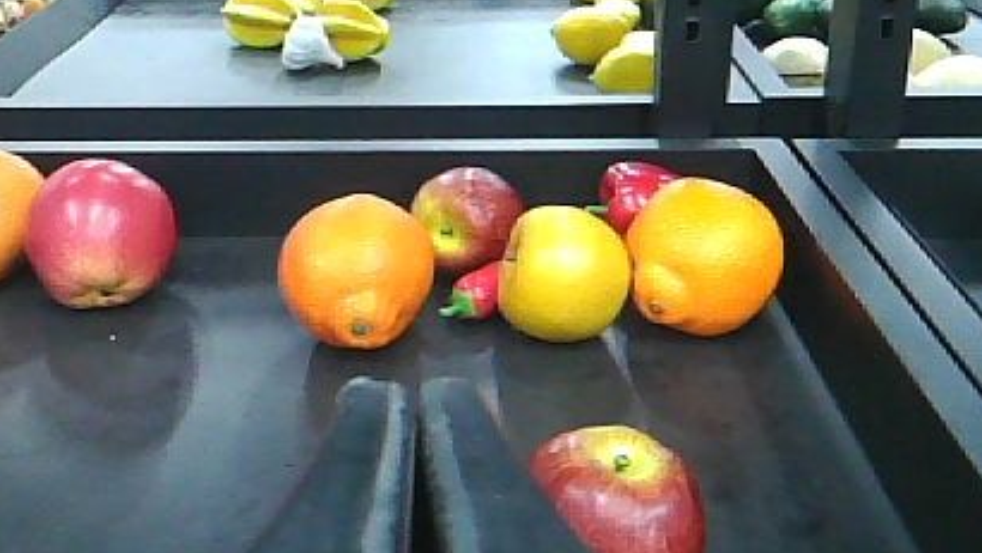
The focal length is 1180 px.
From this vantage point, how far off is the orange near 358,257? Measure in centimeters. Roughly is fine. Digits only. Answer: 69
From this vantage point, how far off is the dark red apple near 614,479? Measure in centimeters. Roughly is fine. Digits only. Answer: 47
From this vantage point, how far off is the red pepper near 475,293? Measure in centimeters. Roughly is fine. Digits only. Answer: 74
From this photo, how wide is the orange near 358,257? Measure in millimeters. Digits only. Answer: 91
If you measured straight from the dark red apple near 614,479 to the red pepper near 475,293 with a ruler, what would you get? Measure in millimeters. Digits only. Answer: 281
